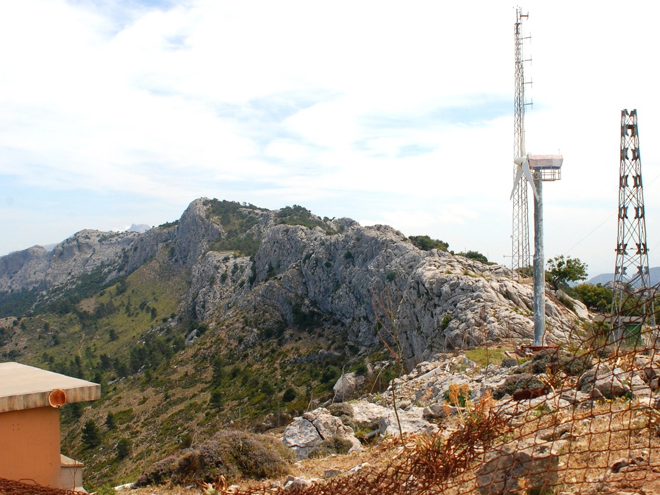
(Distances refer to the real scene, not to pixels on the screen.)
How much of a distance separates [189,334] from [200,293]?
39.0 ft

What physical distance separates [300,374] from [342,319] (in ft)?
29.9

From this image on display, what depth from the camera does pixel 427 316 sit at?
30.0 meters

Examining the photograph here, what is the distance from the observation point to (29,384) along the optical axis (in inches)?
257

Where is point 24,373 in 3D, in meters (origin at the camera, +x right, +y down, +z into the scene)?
(-4.70, 1.94, 7.39)

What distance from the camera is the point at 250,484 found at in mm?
8488

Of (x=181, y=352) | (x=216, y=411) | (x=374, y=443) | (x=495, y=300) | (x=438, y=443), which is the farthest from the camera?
(x=181, y=352)

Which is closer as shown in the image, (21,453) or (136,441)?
(21,453)

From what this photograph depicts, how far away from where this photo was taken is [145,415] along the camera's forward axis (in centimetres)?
4656

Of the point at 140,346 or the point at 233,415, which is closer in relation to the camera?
the point at 233,415

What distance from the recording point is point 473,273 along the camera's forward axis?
99.9 ft

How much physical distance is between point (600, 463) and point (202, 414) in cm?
4204

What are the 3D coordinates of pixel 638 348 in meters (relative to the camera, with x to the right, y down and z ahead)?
(6.47, 2.13, 9.70)

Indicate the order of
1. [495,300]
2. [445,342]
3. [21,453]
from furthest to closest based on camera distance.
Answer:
[495,300] → [445,342] → [21,453]

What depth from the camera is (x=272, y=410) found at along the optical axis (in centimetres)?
3821

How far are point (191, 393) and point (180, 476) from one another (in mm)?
42198

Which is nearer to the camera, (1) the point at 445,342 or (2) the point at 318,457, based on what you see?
(2) the point at 318,457

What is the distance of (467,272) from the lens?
30.8m

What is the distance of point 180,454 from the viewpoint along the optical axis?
994 centimetres

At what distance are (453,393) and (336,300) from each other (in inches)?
1907

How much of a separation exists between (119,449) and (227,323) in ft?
77.4

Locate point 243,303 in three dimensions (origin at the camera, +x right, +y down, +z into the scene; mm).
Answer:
(-11786, 7665, 64866)

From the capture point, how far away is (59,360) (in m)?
75.4
